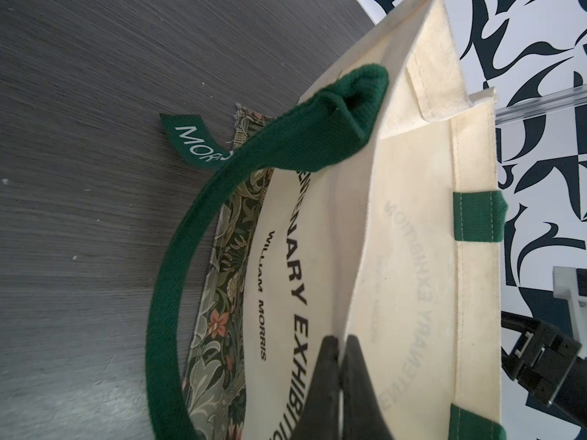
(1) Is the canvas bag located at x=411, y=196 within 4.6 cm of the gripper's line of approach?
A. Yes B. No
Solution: B
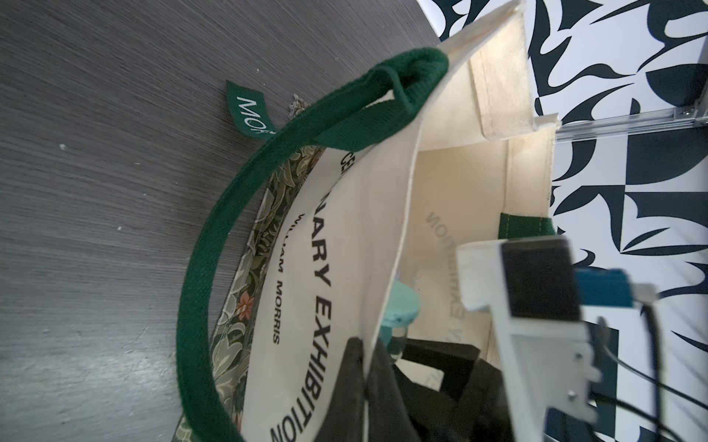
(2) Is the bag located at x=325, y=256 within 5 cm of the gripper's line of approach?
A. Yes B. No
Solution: A
